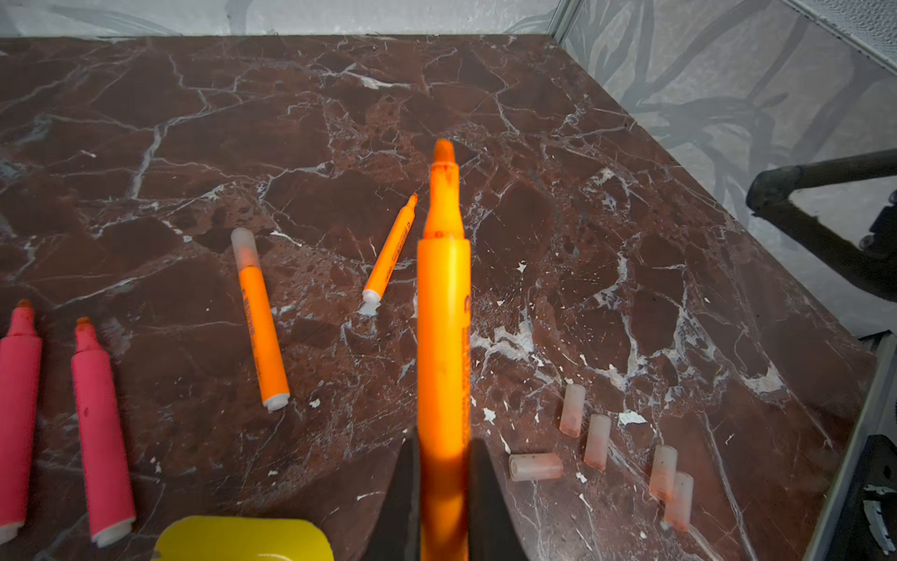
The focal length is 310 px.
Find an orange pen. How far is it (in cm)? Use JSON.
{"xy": [443, 316], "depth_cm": 8.3}
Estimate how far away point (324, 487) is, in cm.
19.5
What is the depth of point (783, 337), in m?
0.380
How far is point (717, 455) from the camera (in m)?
0.280
